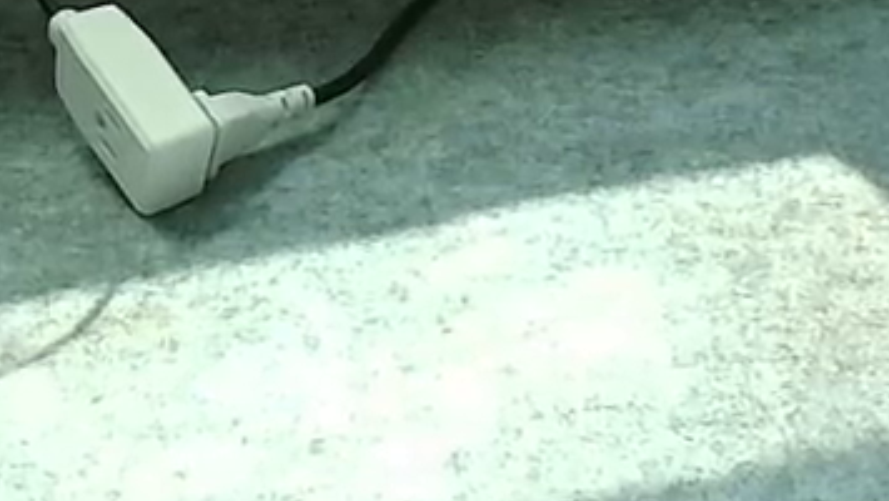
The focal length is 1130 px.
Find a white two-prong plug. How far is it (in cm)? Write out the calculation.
Position in the image: (161, 136)
Edges: (117, 8), (230, 159)
Span in pixels = √((230 - 117)² + (159 - 8)²) = 189 px
True span ≈ 4.8 cm
Distance from the camera = focal length × true span / span in pixels = 1130 × 4.8 / 189 = 28.7 cm
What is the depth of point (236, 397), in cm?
25.8
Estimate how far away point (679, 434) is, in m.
0.250
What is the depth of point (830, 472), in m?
0.243
